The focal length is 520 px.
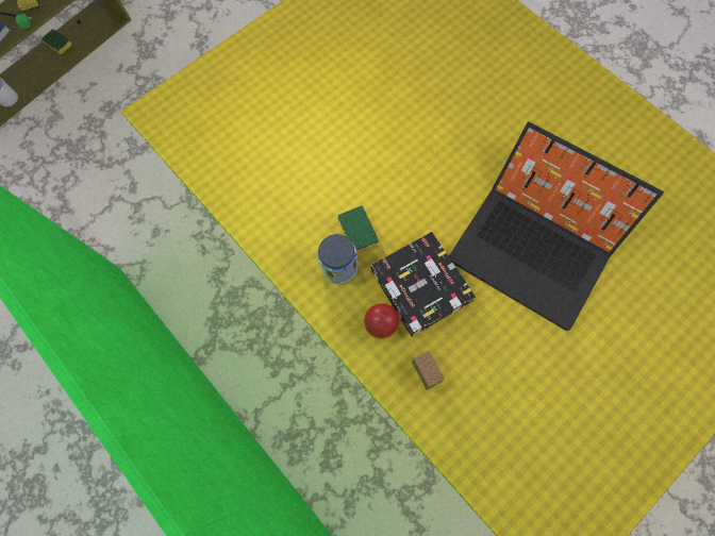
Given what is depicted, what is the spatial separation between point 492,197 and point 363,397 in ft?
2.777

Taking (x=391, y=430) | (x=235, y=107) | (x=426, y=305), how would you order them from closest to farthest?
(x=426, y=305) → (x=235, y=107) → (x=391, y=430)

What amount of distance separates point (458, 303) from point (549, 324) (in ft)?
0.731

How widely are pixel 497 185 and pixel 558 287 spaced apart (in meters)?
0.287

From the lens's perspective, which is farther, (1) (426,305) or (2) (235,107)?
(2) (235,107)

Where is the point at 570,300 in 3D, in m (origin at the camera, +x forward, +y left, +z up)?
(1.196, -0.495, -0.075)

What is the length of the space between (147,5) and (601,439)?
247.3 cm

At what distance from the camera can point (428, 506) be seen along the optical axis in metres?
1.660

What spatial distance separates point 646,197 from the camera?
1109 millimetres

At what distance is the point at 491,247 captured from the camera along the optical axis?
49.08 inches

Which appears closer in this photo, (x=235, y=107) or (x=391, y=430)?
(x=235, y=107)

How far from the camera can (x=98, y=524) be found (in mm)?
1686

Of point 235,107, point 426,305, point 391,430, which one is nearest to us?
point 426,305

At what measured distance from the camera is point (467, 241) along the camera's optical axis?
1.254m

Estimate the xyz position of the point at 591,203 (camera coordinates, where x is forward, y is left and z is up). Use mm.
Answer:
(1180, -535, 147)

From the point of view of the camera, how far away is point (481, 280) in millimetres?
1228

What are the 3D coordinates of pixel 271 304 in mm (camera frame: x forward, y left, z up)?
(1899, 306, -133)

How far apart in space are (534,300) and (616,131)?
1.744ft

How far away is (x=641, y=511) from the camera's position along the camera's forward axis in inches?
41.70

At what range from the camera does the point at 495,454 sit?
3.631 ft

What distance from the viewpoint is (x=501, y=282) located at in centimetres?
121.7

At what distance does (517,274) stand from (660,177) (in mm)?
469

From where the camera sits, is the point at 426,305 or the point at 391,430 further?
the point at 391,430
